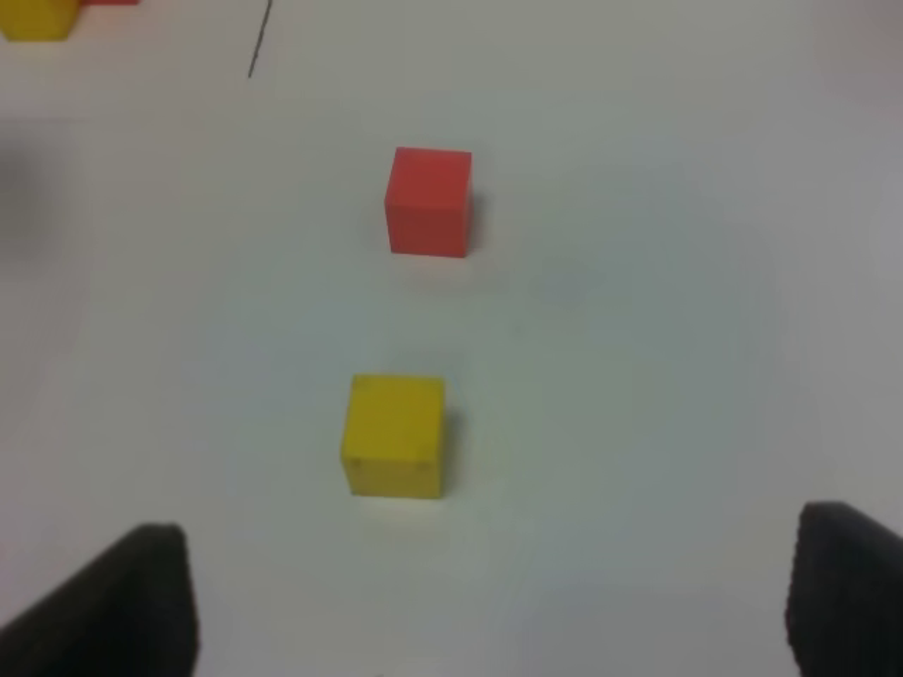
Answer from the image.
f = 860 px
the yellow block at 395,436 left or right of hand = left
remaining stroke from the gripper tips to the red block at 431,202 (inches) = 13.0
